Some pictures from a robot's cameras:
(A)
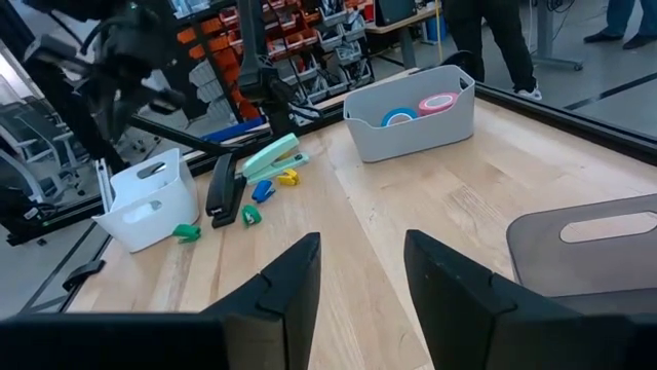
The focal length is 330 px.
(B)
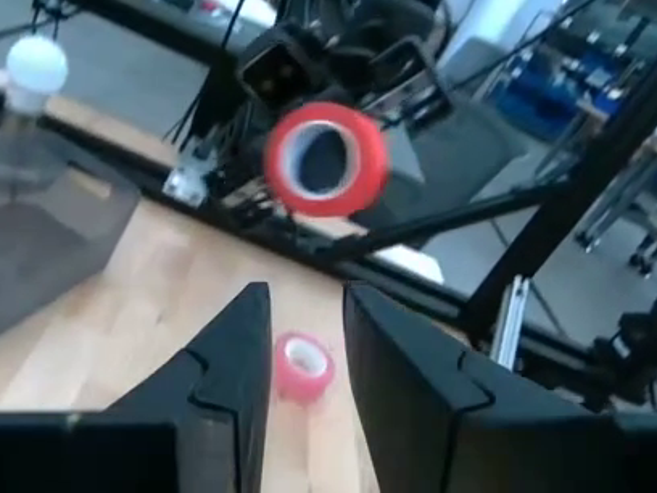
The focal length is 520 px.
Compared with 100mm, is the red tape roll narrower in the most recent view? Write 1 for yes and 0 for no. 1
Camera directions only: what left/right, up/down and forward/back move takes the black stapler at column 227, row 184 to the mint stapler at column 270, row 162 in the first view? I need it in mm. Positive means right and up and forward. (61, 39, 52)
